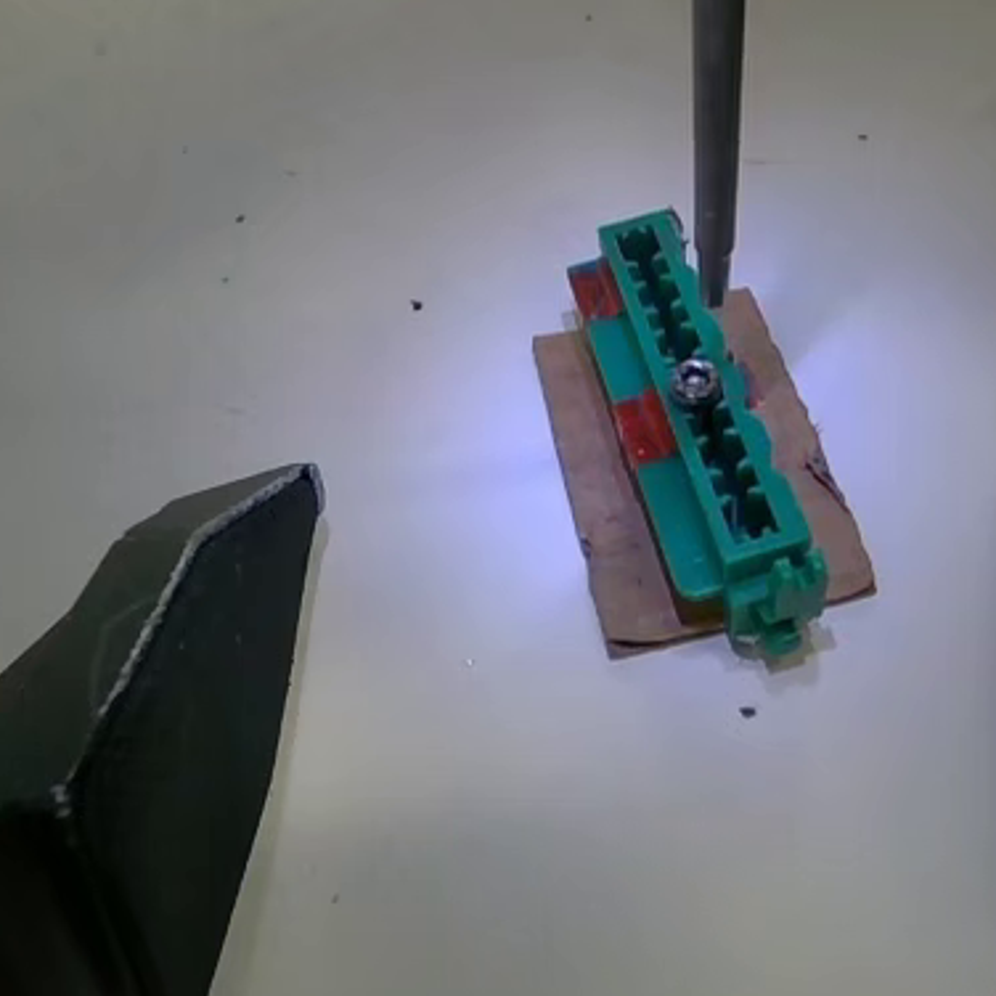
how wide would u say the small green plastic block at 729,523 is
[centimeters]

1.4 centimeters.

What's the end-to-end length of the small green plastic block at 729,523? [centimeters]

5.1 centimeters.

